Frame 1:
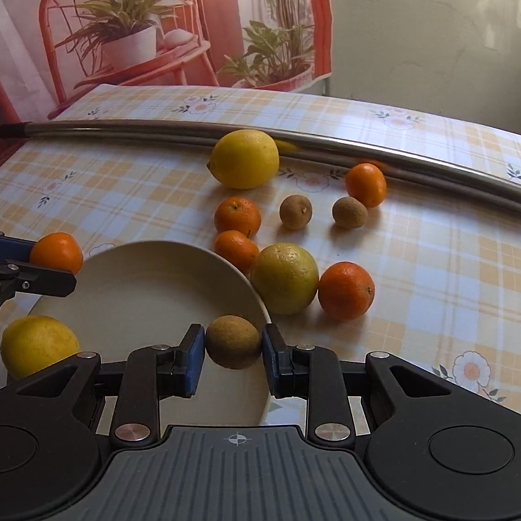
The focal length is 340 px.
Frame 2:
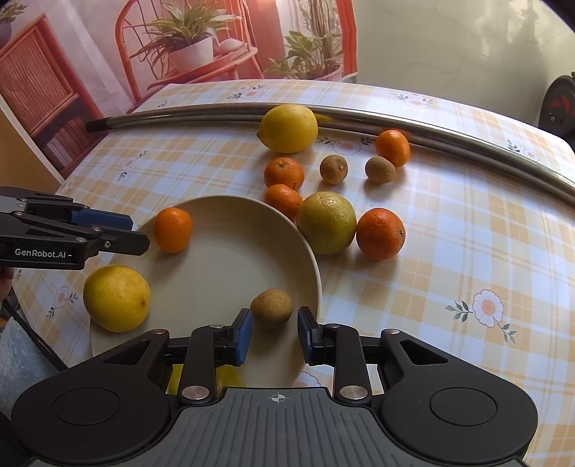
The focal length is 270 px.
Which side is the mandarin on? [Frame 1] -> right
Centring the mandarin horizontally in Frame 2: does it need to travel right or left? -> right
